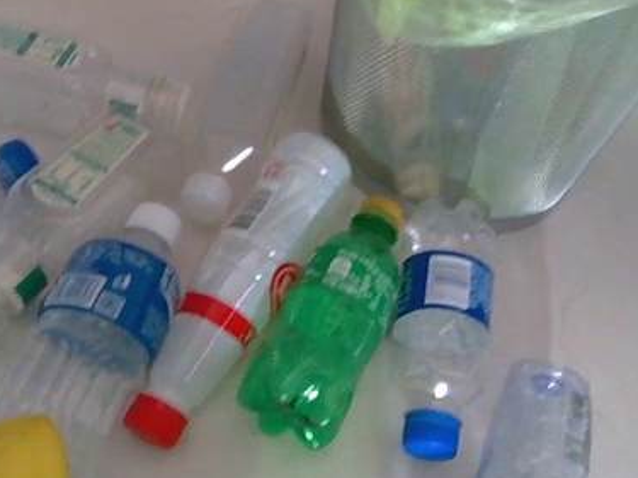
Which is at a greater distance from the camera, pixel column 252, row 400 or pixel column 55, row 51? pixel column 55, row 51
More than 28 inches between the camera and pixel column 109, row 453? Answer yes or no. No.
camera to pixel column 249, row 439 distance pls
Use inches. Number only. 14.5
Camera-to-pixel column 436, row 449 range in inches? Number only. 14.0
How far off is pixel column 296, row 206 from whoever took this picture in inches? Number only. 15.8
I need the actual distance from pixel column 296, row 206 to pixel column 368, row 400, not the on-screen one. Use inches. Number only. 4.7
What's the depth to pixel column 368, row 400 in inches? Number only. 15.5
